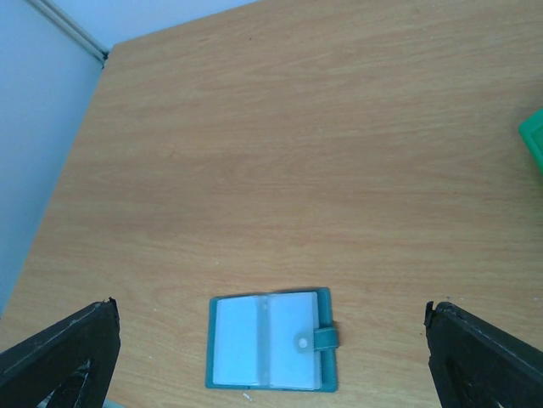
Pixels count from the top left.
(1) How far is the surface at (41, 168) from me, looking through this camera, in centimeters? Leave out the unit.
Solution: 73.2
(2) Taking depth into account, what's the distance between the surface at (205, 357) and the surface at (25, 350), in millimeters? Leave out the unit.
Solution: 381
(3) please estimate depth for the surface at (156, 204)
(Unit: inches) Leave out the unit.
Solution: 21.4
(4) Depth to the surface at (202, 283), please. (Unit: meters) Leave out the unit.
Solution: 0.451
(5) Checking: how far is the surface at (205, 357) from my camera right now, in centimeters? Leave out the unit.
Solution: 40.9
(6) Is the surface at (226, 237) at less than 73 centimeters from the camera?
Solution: Yes
